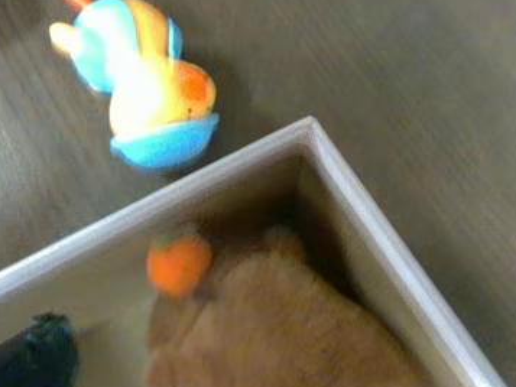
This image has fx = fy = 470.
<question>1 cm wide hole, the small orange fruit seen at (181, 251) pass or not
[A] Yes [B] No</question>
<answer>B</answer>
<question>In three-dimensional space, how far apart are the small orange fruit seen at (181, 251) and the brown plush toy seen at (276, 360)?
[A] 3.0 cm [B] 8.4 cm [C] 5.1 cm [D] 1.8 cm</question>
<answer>C</answer>
